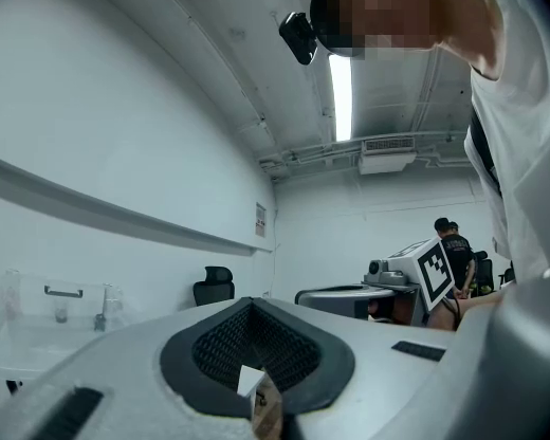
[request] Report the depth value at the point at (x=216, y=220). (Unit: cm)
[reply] 158.1 centimeters
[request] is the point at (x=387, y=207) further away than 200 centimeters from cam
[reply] Yes
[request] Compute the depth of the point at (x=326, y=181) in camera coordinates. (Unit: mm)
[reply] 3122 millimeters
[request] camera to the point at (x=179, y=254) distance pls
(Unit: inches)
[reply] 49.3 inches
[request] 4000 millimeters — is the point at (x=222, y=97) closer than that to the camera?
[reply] Yes
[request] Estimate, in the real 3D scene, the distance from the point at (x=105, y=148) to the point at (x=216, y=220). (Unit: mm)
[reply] 1153 millimeters
